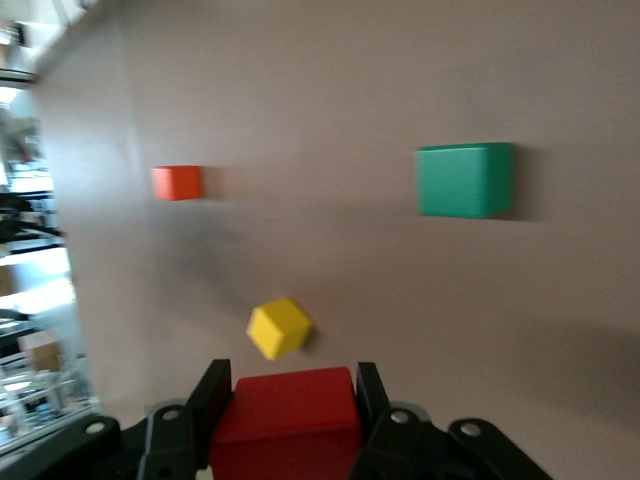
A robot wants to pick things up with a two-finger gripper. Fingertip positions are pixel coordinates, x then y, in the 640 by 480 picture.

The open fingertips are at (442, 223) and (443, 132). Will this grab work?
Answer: Yes

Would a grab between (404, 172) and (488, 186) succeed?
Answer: No

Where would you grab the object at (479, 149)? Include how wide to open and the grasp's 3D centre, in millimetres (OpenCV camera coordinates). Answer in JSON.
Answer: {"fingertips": [[474, 118], [480, 236]], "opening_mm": 86, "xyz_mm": [114, -46, 284]}

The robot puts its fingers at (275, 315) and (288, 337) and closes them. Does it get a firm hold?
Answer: No

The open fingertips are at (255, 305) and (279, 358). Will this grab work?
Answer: No

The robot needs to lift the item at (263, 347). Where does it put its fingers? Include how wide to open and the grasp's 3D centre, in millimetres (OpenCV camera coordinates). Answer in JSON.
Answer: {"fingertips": [[268, 300], [296, 353]], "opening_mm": 75, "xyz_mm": [-50, 105, 482]}

